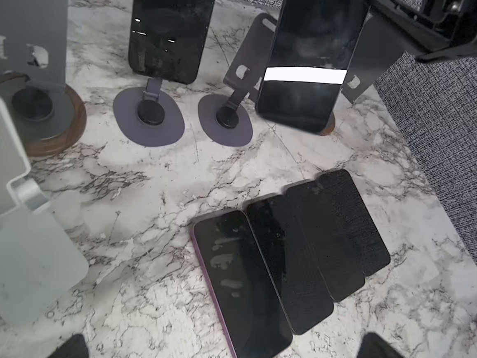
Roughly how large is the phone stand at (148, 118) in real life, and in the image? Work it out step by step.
True span: about 8.0 cm
Edge pixels: (135, 87), (160, 145)
Span in the image = sqrt((160 - 135)^2 + (145 - 87)^2) = 63 px
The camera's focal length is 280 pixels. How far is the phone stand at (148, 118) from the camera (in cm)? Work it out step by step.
Depth = focal length * true span / span in the image = 280 * 8.0 / 63 = 35.6 cm
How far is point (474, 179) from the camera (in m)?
0.554
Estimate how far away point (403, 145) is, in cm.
57.4
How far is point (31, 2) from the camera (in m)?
0.202
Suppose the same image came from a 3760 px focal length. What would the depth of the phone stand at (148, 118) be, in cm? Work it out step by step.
Depth = focal length * true span / span in the image = 3760 * 8.0 / 63 = 477.5 cm
